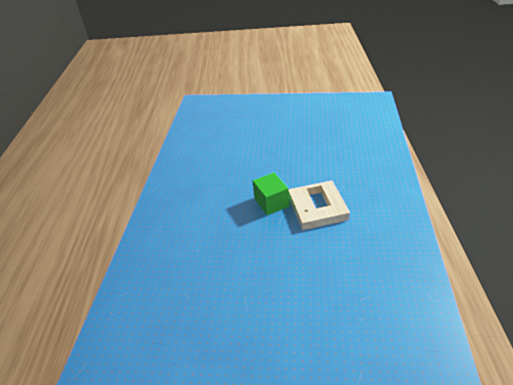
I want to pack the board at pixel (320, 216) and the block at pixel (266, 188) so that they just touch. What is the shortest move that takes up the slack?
0.4cm.
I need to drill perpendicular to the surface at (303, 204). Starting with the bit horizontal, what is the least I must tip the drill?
90°.
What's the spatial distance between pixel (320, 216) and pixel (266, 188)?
8.0cm.
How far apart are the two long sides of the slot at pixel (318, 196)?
2.2cm.
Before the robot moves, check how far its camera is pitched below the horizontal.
41°.
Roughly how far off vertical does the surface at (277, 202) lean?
0°.
